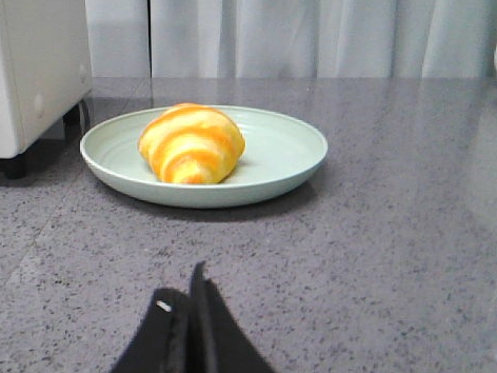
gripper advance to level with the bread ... 10.4 inches.
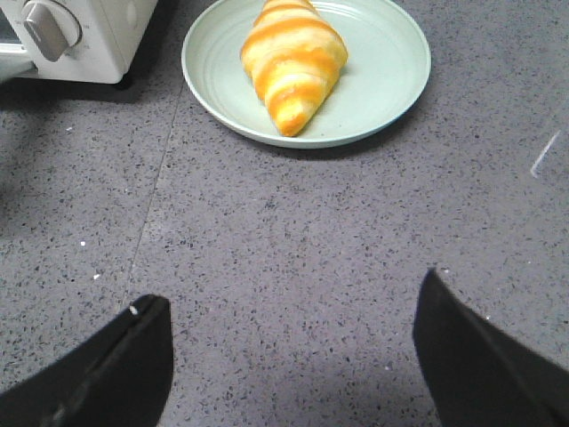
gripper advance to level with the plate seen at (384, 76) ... 11.0 inches.
